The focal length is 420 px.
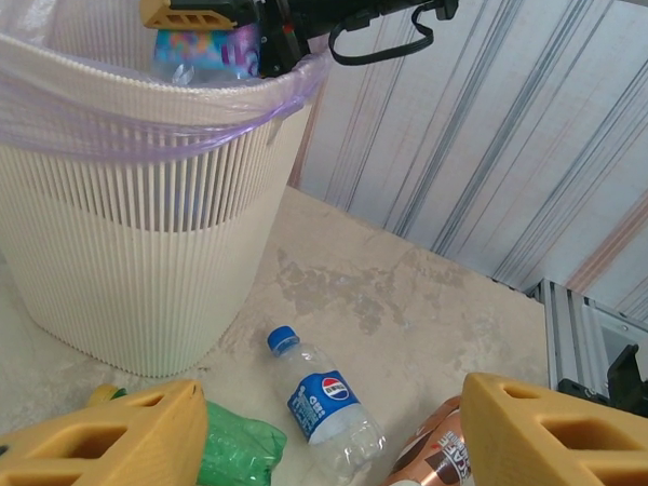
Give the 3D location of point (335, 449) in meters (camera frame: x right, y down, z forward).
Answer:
(0.010, 0.176, 0.358)

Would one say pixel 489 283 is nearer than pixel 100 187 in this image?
No

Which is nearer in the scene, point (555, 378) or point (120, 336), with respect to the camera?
point (120, 336)

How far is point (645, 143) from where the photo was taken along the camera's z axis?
0.557m

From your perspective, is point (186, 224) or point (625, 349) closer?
point (186, 224)

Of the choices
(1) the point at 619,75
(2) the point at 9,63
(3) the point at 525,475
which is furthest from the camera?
(1) the point at 619,75

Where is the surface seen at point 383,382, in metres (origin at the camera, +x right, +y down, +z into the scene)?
(0.067, 0.156, 0.471)

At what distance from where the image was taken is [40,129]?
0.228 meters

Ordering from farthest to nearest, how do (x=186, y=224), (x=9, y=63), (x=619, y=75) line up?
1. (x=619, y=75)
2. (x=186, y=224)
3. (x=9, y=63)

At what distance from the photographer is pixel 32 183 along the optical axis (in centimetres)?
26.5

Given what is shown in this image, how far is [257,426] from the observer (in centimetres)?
34.7

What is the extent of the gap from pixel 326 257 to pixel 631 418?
0.543 m

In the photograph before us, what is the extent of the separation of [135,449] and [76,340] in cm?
39.1

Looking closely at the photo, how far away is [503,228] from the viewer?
691 millimetres

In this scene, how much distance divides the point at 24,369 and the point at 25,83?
0.286 metres

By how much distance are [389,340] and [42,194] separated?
39.3cm

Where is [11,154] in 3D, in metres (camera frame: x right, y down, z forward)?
(-0.191, -0.054, 0.254)

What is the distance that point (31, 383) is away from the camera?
0.372 m

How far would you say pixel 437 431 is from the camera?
1.247ft

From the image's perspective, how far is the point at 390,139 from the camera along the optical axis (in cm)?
68.4

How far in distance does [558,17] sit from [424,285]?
388 millimetres

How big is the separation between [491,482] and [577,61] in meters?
0.616

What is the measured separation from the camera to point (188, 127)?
0.224m
